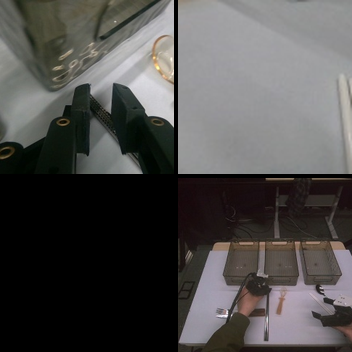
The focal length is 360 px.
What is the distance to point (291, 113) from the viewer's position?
17.7 cm

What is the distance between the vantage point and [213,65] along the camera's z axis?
0.641 feet

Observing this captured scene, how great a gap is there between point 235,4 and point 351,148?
11.8 cm

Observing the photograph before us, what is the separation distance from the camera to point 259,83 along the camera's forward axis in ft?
0.617

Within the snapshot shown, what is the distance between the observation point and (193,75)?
7.46 inches

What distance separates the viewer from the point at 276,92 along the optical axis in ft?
0.608

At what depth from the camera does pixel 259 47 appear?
0.207 m

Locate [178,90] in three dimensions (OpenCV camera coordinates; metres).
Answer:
(-0.044, 0.002, 0.182)

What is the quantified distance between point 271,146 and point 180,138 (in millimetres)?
41

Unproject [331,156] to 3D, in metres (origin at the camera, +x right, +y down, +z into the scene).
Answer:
(0.028, 0.030, 0.162)

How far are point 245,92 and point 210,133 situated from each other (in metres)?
0.030

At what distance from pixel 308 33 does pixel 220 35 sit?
51mm

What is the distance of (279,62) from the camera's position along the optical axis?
200mm

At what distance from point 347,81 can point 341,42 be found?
3.1 centimetres

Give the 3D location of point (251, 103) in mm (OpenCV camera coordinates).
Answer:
(-7, 8, 179)

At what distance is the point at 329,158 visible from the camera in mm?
162

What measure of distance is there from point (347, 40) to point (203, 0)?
3.66 inches

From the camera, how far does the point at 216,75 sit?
190 millimetres
